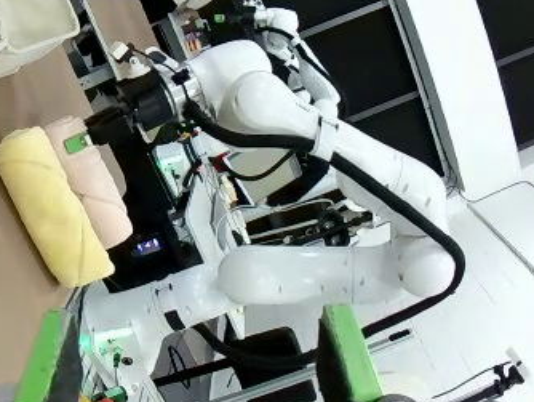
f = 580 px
Question: Width of the yellow towel seen at (x=53, y=213) greater than 2 in? Yes or no?
Answer: yes

Question: Can you tell me which is farther away, the yellow towel seen at (x=53, y=213) or the rounded pale pink towel seen at (x=91, y=181)?
Answer: the rounded pale pink towel

Question: Give the true size of the yellow towel seen at (x=53, y=213) along its longest axis. Give it in inches.
Answer: 8.4 in

